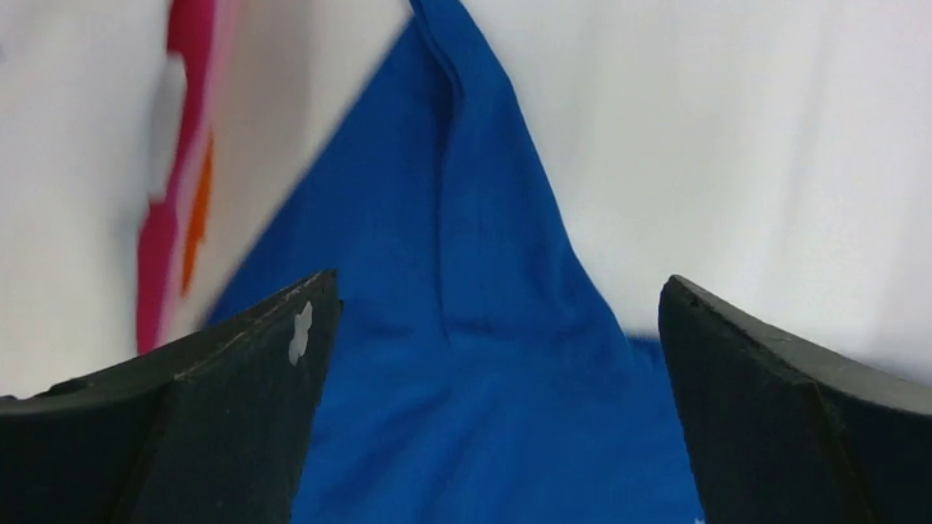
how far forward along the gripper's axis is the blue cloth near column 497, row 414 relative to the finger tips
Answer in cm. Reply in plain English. Something like 2.0 centimeters.
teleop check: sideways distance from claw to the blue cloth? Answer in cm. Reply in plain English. For the blue cloth: 0.2 centimeters to the right.
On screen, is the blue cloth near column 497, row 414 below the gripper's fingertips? Yes.
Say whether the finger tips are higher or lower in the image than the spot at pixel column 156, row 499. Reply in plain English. The finger tips are higher in the image.
